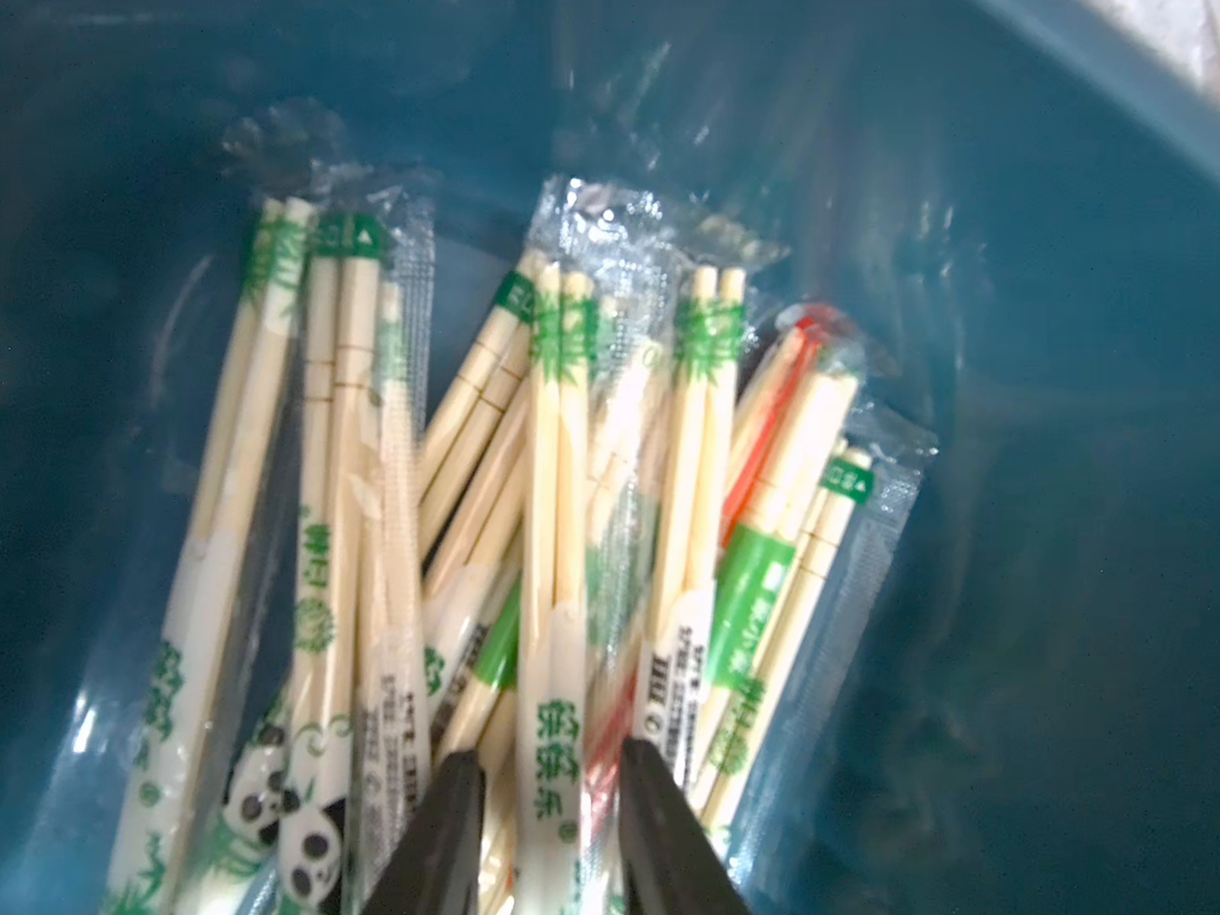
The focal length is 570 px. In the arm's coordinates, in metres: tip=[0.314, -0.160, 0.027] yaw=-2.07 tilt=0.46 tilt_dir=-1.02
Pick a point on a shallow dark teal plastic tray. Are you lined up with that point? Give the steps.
Shallow dark teal plastic tray: pixel (1097, 741)
Going straight down, the gripper lands at: (551, 767)
Error right in the image ≈ 0.072 m
Error up in the image ≈ 0.013 m
Image right, in the arm's axes = (cos(yaw), sin(yaw)) = (cos(-2.07), sin(-2.07)) = (-0.479, -0.878)
Image up, in the arm's axes = (-sin(yaw), cos(yaw)) = (0.878, -0.479)
Move = error right × image right + error up × image up = 0.072 × (-0.479, -0.878) + 0.013 × (0.878, -0.479) = (-0.023, -0.069) m
Target = tip + move = (0.314, -0.160) + (-0.023, -0.069) = (0.291, -0.229) m
Distance to move = √((-0.023)² + (-0.069)²) = 0.073 m
Lined up (within 0.02 m)? 0.073 ≥ 0.02, so no
